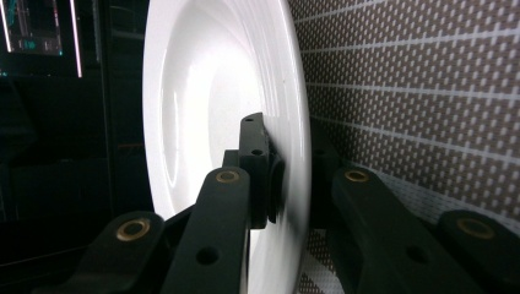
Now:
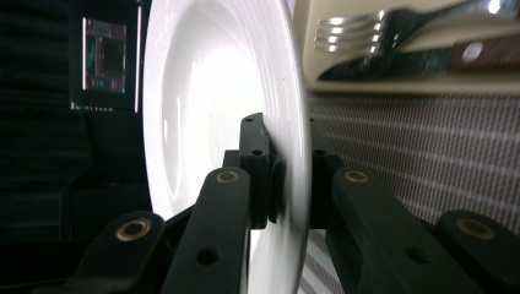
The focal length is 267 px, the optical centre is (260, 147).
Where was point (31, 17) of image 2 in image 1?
out of view
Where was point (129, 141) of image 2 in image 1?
[76, 111]
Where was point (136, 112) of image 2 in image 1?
[80, 77]
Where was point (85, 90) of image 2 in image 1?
[11, 52]
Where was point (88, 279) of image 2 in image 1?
on the gripper
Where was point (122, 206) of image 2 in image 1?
[75, 182]
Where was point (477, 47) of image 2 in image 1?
out of view
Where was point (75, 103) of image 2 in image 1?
[2, 69]
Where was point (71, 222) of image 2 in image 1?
[16, 203]
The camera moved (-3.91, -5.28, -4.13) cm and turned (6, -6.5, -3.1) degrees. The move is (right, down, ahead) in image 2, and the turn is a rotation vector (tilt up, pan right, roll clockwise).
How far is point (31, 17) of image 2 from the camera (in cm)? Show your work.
In image 1: out of view, so can't triangulate
Depth by eye ≈ 167.3 cm
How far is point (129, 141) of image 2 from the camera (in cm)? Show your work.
In image 1: (76, 111)
Lens distortion: small
Without the rotation = (76, 111) rotated by (-6, 6.5, 3.1) degrees = (120, 132)
Parallax in x = 120 − 129 = -9 px, too small to triangulate
Depth by eye ≈ 168.8 cm
